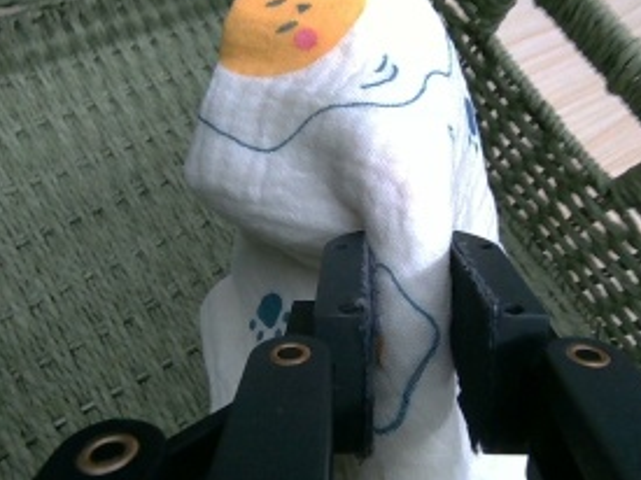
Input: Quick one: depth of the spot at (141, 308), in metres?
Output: roughly 0.223 metres
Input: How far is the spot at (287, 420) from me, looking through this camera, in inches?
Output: roughly 2.3 inches
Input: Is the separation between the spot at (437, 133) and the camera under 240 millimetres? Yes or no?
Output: yes
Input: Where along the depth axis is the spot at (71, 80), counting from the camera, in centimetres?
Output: roughly 25.8 centimetres
